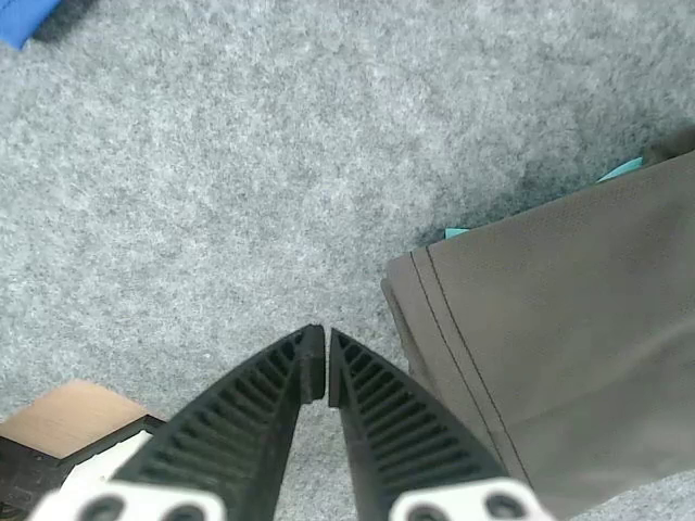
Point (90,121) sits 0.205 meters from the camera.
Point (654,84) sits 0.208 meters from the camera.
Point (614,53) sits 0.203 meters from the camera.
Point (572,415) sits 0.216 meters from the camera.
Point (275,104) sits 0.206 meters from the camera.
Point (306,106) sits 0.207 meters from the camera.
